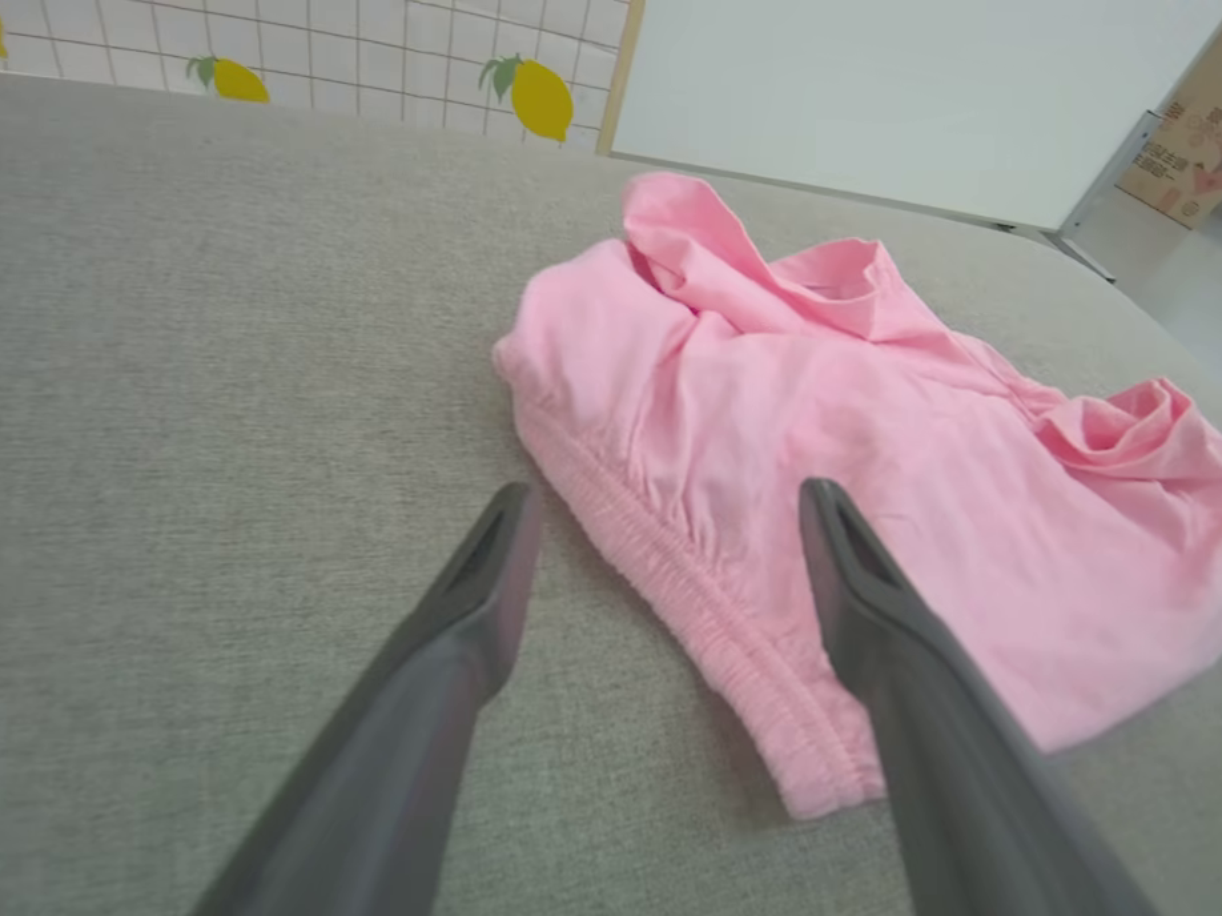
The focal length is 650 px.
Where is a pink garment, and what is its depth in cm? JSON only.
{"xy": [726, 374], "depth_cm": 19.2}
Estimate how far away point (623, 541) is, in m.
0.174
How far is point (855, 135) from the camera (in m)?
1.115
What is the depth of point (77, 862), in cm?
11.1
